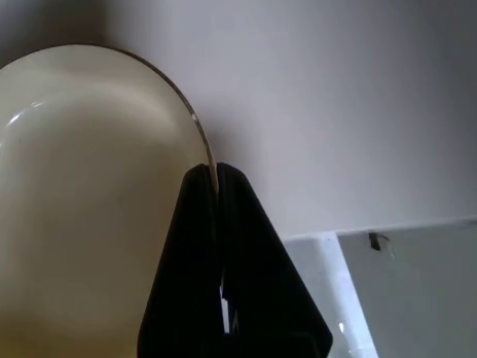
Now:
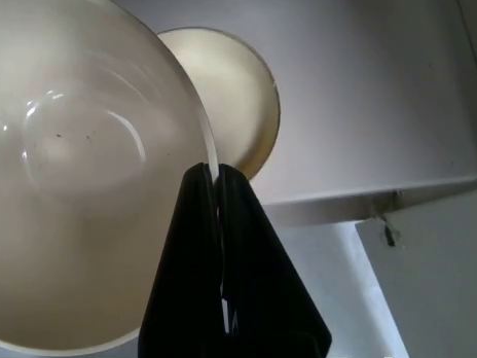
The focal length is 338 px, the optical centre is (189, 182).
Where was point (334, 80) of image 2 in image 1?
[339, 74]
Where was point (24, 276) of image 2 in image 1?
out of view
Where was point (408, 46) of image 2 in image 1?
[445, 27]
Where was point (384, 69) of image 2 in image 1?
[410, 60]
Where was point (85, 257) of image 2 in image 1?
out of view
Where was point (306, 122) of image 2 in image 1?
[297, 136]
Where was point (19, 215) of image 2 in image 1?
out of view
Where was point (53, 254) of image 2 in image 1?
out of view
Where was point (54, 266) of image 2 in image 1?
out of view
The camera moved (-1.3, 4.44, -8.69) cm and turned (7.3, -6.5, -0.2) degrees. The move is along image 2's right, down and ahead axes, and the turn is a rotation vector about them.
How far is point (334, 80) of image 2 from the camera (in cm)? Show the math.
In image 1: (339, 74)
Lens distortion: small
Without the rotation = (339, 74) rotated by (-7.3, 6.5, 0.2) degrees = (382, 116)
Parallax in x = 382 - 334 = 48 px
Pixels from centre = 382 - 189 = 193 px
Depth = (focal length * move right - pixels from centre * move ahead) / parallax = (338 * (-1.3) - 193 * (-8.69)) / 48 = (-439.4 - (-1677.17)) / 48 = 1237.77 / 48 = 25.8 cm
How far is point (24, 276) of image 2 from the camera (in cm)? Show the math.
In image 1: out of view, so can't triangulate
Depth ~ 17.8 cm
